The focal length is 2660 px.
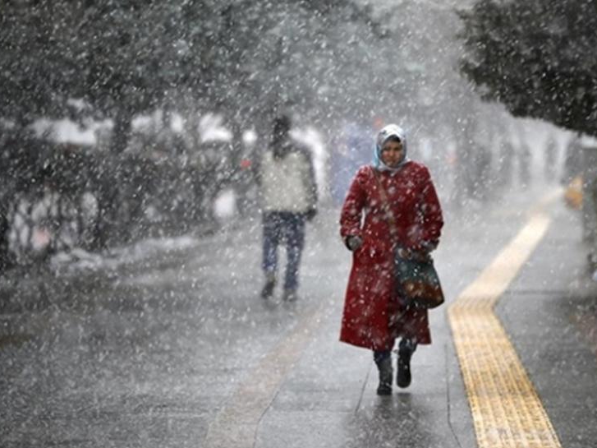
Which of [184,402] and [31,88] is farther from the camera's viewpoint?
[31,88]

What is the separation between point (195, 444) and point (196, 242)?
26282 mm

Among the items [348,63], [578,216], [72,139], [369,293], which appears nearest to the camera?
[369,293]

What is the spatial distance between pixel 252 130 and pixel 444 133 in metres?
29.5

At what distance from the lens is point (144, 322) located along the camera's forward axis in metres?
20.8

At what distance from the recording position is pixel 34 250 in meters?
29.2

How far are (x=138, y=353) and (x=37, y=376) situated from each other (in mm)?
1736

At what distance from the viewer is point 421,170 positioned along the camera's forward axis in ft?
48.2

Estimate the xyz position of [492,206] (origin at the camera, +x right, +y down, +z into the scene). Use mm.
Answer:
(4884, -435, 66894)

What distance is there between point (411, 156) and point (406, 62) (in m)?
37.5

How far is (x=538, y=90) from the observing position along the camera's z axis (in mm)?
21951

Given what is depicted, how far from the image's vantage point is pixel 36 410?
13.8m

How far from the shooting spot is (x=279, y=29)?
26472 mm

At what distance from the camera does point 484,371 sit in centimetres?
1587

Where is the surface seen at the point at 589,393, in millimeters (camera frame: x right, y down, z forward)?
(1573, 916, 14361)

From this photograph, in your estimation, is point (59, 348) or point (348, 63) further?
point (348, 63)

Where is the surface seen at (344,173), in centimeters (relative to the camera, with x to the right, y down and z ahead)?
(106, -117, 6093)

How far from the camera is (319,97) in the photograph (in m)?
36.2

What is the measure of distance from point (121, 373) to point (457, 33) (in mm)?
7135

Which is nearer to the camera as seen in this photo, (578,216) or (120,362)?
(120,362)

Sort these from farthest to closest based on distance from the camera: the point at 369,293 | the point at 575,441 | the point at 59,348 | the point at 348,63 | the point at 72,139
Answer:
the point at 72,139 > the point at 348,63 > the point at 59,348 > the point at 369,293 > the point at 575,441

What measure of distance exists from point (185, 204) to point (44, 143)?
1425cm

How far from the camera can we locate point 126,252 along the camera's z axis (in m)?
33.2
